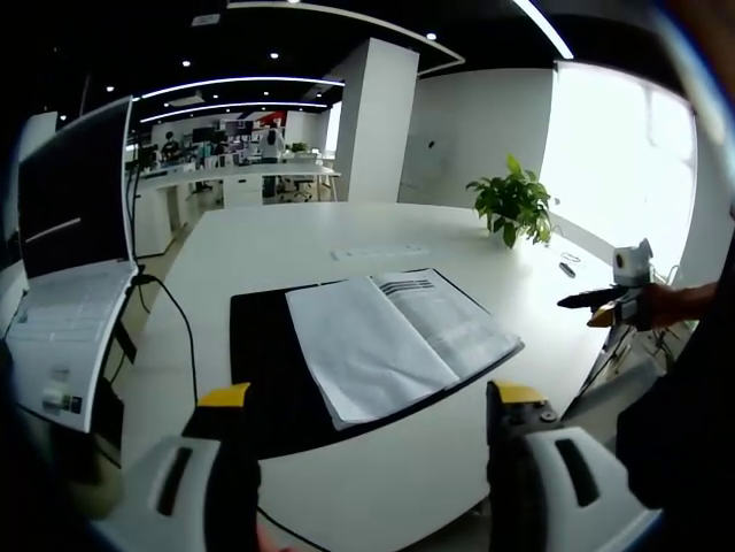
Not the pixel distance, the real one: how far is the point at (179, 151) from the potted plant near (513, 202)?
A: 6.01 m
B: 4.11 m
A
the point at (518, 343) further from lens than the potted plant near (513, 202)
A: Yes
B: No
B
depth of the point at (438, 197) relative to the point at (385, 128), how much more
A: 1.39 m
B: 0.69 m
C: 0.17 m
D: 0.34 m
B
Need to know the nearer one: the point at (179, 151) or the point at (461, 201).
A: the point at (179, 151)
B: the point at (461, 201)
B
